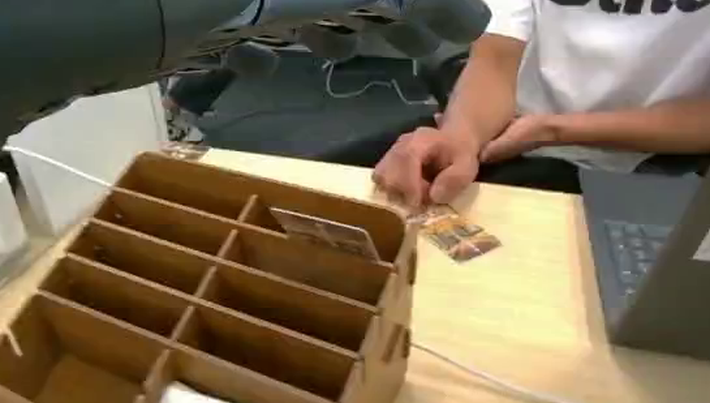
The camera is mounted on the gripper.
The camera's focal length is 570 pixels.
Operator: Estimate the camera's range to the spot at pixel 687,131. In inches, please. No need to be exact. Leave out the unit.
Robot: 25
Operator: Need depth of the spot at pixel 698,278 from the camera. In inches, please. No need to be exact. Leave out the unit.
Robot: 13
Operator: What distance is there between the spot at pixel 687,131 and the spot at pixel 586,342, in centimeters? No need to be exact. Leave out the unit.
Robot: 34
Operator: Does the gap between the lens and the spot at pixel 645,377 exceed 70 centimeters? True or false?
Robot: false
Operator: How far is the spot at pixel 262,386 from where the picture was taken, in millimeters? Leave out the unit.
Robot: 278
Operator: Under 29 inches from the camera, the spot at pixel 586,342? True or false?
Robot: true
